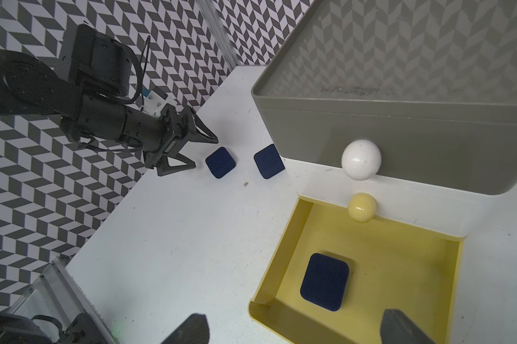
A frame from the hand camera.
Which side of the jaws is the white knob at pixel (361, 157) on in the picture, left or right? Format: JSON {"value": "right"}
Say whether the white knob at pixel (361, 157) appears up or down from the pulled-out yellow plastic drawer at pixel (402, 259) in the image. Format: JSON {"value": "up"}
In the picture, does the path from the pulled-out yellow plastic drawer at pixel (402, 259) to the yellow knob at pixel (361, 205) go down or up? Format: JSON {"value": "up"}
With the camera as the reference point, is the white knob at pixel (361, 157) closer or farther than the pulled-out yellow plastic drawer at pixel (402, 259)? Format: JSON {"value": "closer"}
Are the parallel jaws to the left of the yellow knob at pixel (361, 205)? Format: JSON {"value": true}
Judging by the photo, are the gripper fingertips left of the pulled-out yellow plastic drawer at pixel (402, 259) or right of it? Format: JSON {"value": "left"}
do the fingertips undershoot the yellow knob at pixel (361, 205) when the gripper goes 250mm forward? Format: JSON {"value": false}
